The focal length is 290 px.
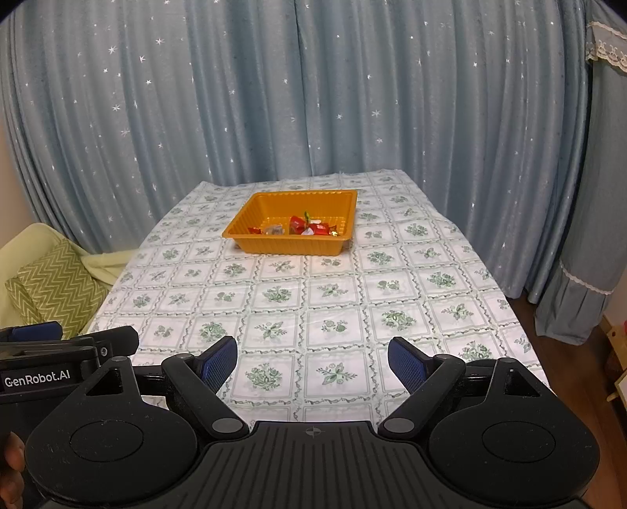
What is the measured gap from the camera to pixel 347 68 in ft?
2.748

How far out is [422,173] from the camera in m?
1.088

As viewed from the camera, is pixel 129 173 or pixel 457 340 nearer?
pixel 457 340

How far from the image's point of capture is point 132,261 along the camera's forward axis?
68.4cm

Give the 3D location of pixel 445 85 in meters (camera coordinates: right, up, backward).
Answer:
(0.497, 0.693, -0.849)

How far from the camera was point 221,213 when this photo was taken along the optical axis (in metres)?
0.844

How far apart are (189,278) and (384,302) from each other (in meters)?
0.405

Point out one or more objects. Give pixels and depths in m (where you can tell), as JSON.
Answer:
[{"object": "blue star-print curtain", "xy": [314, 98], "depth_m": 0.870}, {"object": "zigzag cushion", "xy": [59, 286]}, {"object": "orange plastic tray", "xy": [274, 204], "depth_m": 0.744}, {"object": "floral-patterned cloth", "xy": [333, 298], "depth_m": 0.503}]

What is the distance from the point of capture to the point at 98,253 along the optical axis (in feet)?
4.096

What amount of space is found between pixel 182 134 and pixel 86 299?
82.5 cm

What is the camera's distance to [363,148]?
1.000 m

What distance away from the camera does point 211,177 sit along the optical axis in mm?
1055

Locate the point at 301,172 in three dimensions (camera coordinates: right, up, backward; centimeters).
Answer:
(-4.1, 35.7, -102.4)

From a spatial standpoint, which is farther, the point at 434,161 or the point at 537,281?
the point at 537,281

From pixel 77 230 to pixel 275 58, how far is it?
1.239 m

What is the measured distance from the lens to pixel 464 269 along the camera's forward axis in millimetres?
515

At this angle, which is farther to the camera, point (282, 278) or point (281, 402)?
point (282, 278)

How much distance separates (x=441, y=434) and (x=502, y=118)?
1299 millimetres
